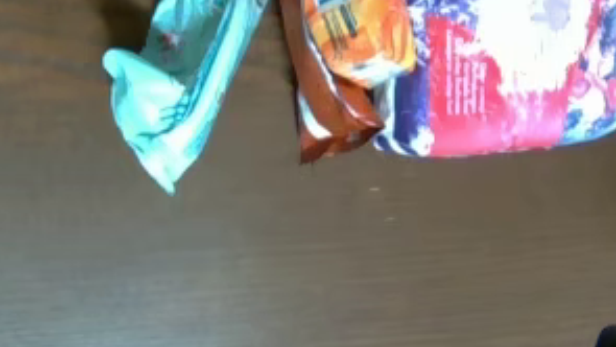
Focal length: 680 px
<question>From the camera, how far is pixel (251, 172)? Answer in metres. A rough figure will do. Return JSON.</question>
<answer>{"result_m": 0.34}</answer>
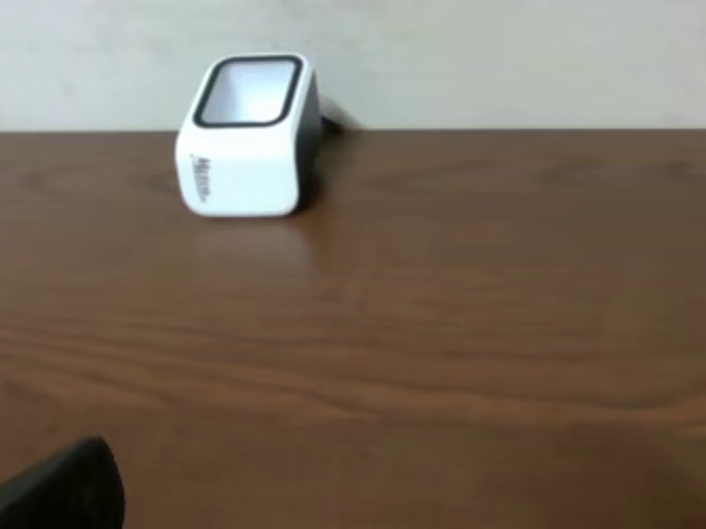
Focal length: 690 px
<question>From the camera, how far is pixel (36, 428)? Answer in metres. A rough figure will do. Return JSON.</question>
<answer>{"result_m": 0.36}</answer>
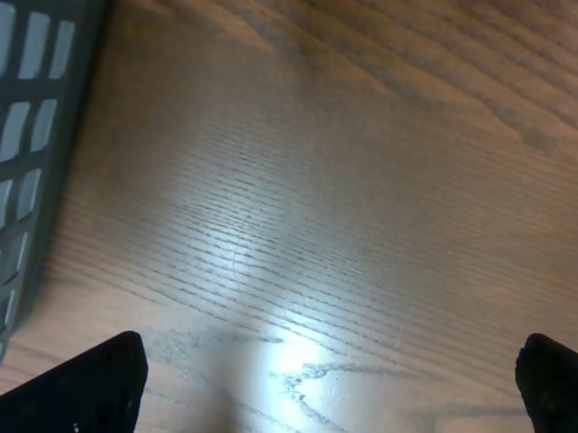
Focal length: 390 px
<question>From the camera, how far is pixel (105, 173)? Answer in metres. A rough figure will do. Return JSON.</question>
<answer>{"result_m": 0.26}</answer>
